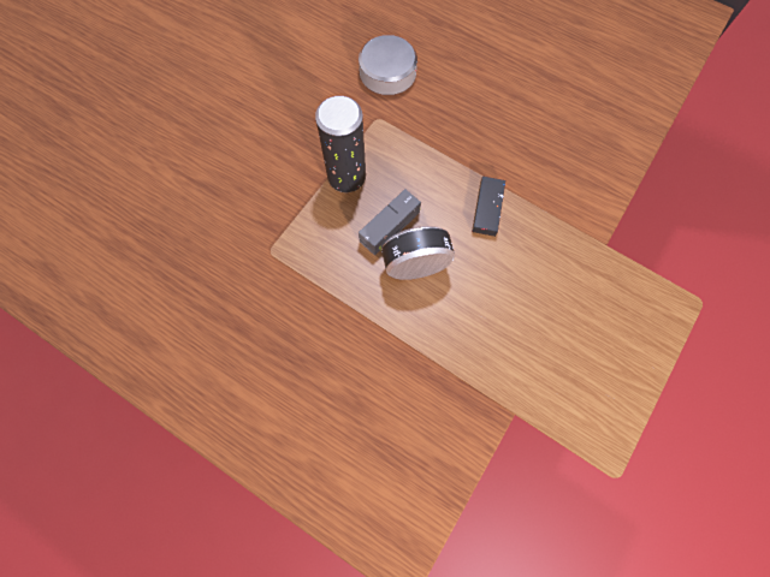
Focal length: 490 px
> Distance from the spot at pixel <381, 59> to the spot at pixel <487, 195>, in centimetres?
25.4
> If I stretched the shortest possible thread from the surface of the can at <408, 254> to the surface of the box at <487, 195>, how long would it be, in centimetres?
4.9
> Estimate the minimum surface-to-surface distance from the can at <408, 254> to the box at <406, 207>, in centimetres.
1.3
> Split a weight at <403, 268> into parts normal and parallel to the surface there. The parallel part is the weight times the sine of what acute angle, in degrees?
90
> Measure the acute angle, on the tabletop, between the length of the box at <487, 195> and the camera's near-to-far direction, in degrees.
11
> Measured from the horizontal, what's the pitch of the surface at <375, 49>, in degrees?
0
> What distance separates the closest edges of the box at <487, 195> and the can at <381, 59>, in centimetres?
18.4
